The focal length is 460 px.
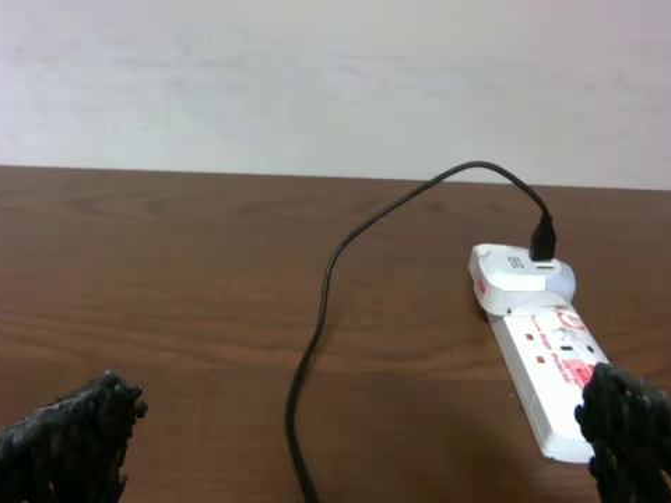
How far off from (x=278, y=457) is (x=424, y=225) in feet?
1.011

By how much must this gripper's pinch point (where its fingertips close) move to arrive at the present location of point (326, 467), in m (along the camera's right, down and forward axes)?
(-0.007, 0.088, 0.163)

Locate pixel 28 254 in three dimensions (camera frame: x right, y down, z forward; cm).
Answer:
(-29.8, 0.3, 44.4)

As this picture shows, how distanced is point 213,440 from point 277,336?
96mm

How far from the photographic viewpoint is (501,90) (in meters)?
0.553

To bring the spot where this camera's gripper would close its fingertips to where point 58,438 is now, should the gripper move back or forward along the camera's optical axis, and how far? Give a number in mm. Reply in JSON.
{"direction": "back", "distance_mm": 21}

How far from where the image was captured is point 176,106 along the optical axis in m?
0.576

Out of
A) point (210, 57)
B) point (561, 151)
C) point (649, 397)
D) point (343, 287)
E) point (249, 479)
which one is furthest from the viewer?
point (561, 151)

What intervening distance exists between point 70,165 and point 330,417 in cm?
53.8

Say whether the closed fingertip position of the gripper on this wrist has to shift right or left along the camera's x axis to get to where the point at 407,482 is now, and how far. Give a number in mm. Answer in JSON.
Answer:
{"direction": "right", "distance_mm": 38}

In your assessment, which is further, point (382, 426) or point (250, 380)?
point (250, 380)

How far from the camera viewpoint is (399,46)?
53.2cm

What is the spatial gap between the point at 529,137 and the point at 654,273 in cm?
23.5

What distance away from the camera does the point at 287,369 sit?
0.321 m

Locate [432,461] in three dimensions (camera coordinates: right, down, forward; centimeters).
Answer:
(5.6, 12.2, 26.0)

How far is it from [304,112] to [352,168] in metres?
0.098

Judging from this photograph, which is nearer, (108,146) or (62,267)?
(62,267)

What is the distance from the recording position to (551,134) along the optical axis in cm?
57.8

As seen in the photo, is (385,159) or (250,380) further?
(385,159)

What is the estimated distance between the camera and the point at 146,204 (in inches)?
21.15

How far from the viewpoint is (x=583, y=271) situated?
43.0cm

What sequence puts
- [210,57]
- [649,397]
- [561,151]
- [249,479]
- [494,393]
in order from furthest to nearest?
[561,151], [210,57], [494,393], [249,479], [649,397]

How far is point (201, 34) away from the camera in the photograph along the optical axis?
1.742 feet

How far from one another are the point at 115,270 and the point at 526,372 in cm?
35.9

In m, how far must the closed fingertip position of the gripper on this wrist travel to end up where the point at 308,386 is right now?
0.222

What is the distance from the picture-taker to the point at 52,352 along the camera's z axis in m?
0.333

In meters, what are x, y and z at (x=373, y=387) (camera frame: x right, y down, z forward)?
(0.026, 0.092, 0.307)
